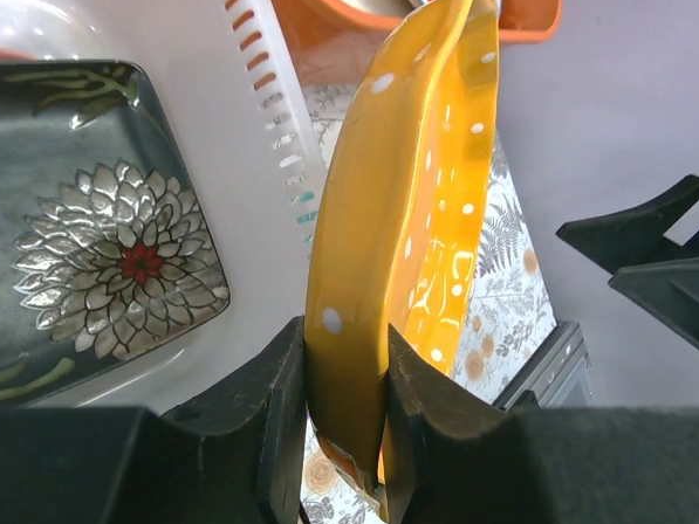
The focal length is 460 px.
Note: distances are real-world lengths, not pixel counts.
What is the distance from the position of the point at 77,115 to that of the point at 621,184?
66.6 centimetres

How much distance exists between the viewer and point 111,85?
12.31 inches

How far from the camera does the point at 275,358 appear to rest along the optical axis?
0.340 ft

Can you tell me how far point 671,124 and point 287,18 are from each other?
1.762 ft

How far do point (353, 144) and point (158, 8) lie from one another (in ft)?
0.85

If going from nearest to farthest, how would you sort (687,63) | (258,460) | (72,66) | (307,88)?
(258,460) < (72,66) < (307,88) < (687,63)

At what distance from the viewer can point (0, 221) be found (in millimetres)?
274

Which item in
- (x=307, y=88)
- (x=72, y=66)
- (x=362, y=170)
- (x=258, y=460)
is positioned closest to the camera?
(x=258, y=460)

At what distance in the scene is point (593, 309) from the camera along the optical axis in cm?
76.6

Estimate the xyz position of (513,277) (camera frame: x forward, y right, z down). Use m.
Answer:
(0.680, 0.243, 0.024)

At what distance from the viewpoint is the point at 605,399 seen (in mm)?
814

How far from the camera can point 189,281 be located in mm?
337

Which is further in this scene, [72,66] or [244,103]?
[72,66]

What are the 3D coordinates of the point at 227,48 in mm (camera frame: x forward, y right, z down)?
(273, -72, -126)

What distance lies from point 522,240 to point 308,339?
657 mm

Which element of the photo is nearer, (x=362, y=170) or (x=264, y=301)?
(x=362, y=170)

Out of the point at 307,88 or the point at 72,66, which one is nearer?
the point at 72,66

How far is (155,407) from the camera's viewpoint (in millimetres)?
313

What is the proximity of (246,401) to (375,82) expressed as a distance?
81 mm

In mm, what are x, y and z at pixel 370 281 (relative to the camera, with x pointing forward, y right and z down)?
(100, 5, 4)

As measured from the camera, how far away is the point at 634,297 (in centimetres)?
29.8

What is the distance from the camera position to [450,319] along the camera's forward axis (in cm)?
26.1

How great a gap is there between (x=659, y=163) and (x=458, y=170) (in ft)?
1.70
